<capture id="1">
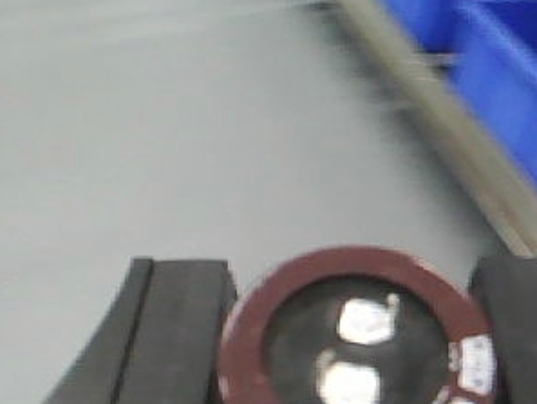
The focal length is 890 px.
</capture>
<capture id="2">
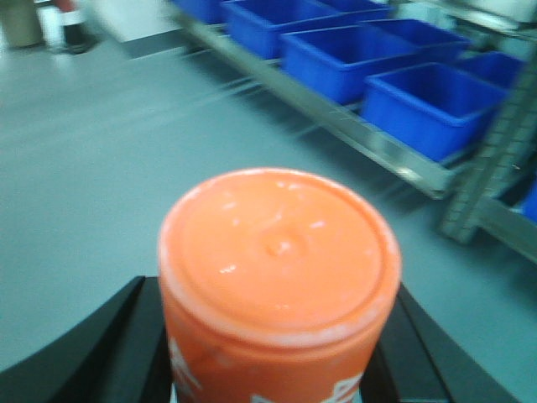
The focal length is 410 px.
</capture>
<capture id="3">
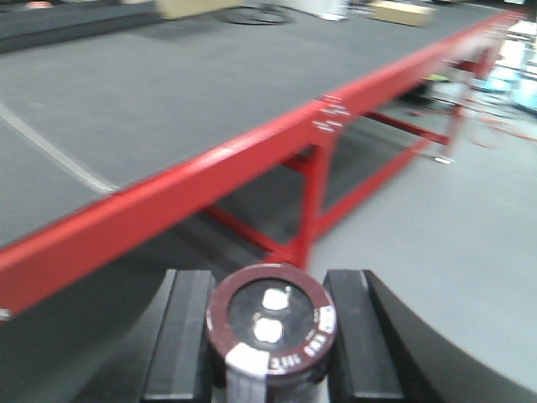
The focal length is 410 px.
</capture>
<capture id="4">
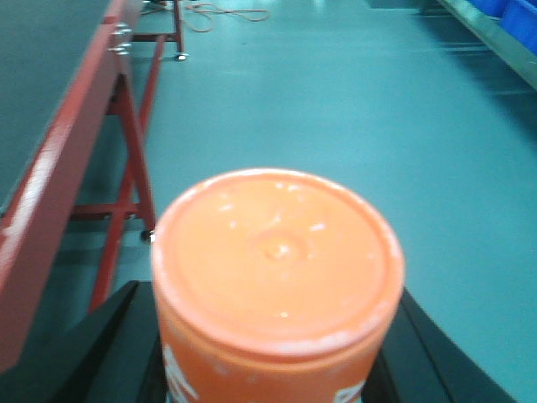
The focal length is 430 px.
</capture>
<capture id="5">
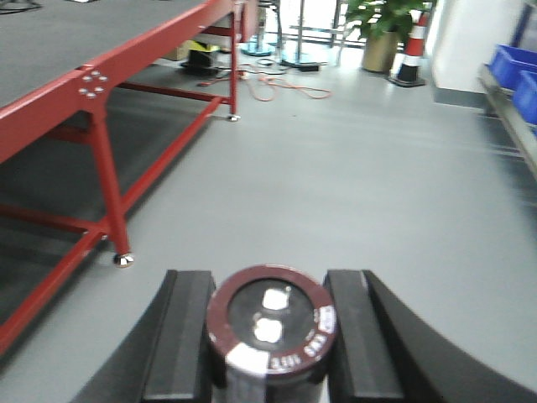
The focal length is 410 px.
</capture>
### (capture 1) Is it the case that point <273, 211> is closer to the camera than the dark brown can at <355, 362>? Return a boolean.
False

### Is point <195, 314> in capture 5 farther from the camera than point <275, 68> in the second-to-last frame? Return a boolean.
False

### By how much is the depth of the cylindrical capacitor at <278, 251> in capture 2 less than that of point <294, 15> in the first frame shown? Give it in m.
2.13

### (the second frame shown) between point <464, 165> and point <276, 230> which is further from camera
point <464, 165>

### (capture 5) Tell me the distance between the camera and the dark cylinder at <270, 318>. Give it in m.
0.10

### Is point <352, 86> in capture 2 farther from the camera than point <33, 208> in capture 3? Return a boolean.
True

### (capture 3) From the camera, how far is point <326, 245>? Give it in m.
1.65

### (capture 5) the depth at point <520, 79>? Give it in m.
2.08

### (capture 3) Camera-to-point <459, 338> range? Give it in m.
1.33

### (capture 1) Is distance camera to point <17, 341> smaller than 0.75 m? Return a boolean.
False

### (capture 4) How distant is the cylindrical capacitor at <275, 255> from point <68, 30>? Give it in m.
1.00

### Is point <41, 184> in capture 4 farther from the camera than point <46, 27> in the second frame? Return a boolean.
False

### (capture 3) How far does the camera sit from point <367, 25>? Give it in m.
1.59

